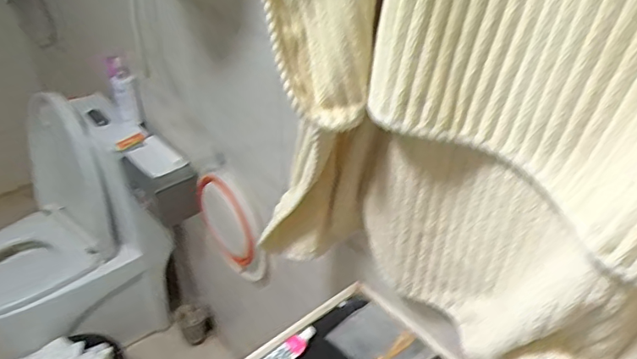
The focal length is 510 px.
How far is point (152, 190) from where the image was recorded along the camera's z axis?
1.30 meters

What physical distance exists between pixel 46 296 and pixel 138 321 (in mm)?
324

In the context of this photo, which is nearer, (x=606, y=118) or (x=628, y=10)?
(x=628, y=10)

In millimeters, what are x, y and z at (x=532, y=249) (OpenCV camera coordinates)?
(232, 76, 539)

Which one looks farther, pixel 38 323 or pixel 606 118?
pixel 38 323

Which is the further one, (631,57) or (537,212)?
(537,212)

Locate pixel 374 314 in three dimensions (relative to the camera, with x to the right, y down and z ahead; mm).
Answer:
(92, 223, 825)

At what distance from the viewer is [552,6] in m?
0.42

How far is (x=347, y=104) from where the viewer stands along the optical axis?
1.813 ft

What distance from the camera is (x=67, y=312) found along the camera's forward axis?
156.5 centimetres

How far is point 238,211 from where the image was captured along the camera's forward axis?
4.463 feet

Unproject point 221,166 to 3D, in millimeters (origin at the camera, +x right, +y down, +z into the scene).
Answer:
(-224, -29, 1189)

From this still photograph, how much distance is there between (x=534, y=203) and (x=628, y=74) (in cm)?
16.7

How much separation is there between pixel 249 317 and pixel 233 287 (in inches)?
5.76

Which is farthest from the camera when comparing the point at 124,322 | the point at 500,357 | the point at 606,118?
the point at 124,322

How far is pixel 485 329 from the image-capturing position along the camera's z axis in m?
0.61

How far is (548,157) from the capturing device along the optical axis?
1.546ft

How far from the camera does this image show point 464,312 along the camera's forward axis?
676 millimetres

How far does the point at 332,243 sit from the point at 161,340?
45.31 inches

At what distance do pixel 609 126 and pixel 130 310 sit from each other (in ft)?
5.08

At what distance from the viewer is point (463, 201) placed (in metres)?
0.59

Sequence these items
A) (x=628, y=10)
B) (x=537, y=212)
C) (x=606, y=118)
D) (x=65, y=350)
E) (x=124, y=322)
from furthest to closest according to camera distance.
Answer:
1. (x=124, y=322)
2. (x=65, y=350)
3. (x=537, y=212)
4. (x=606, y=118)
5. (x=628, y=10)

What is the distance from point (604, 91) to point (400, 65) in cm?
17.7
